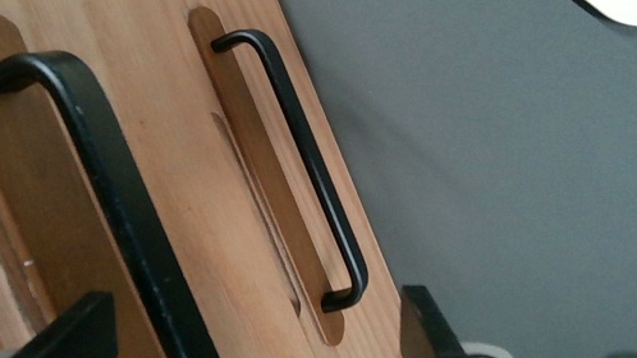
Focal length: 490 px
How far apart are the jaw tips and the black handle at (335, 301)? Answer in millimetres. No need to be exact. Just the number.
137

